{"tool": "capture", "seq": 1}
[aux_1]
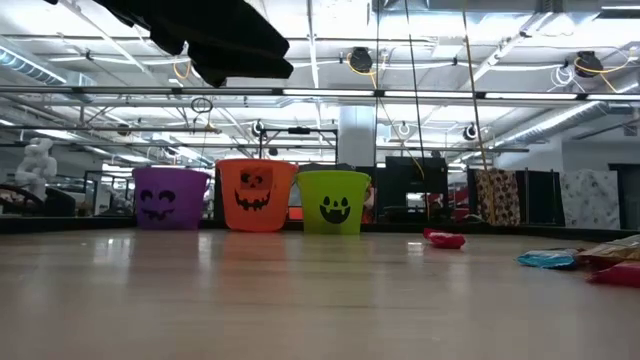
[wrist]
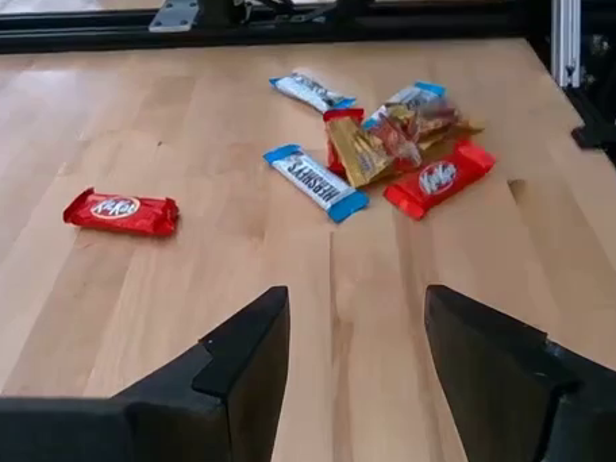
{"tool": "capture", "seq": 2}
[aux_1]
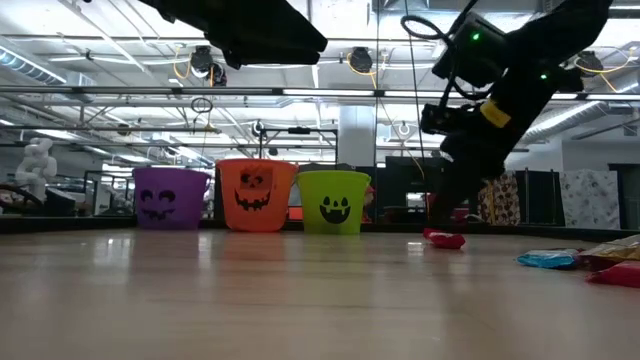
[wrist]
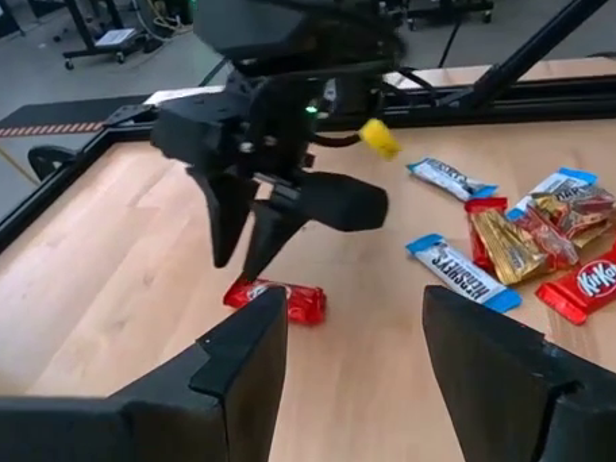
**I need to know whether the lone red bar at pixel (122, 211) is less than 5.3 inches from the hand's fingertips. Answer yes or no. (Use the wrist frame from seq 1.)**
No.

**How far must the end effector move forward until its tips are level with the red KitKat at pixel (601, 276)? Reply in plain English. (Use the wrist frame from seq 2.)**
In the gripper's forward direction, the gap from the tips to the red KitKat at pixel (601, 276) measures 7.5 inches.

